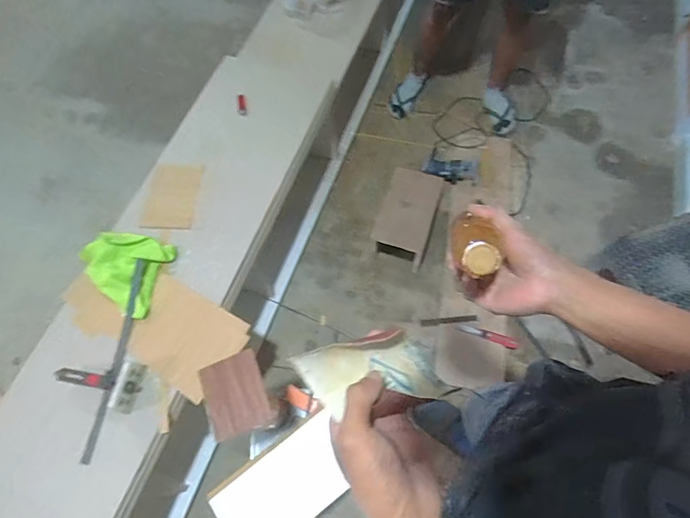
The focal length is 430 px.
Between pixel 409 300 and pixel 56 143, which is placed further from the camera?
pixel 56 143

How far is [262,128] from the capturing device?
146.2 cm

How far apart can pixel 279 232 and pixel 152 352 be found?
0.660 metres

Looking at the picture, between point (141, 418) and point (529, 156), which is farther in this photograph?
point (529, 156)

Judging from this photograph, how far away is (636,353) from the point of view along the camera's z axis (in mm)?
401

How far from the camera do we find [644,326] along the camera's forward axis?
400mm

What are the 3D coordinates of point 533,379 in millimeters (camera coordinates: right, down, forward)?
(252, 160, 571)

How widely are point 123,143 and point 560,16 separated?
6.734 ft

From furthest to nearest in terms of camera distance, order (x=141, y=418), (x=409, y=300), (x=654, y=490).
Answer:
(x=409, y=300) > (x=141, y=418) > (x=654, y=490)

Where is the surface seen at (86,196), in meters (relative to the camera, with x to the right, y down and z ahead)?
(-1.122, -0.269, 1.863)

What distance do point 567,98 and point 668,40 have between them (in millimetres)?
567

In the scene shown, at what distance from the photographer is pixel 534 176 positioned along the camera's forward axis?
1631 millimetres

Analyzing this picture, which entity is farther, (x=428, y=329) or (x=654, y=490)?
(x=428, y=329)

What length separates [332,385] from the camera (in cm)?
38.0

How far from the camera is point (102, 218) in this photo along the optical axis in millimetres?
1809

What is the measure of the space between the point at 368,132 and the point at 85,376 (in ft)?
4.410

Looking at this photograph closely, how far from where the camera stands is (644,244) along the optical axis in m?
1.037

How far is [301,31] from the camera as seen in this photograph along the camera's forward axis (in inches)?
62.88

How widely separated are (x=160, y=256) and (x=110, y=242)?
0.145 m

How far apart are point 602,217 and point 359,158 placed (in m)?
0.934

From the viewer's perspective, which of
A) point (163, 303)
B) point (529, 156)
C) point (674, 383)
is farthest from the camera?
point (529, 156)

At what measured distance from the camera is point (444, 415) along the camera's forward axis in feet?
4.317

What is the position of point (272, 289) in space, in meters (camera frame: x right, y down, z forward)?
(-0.257, 0.109, 1.513)
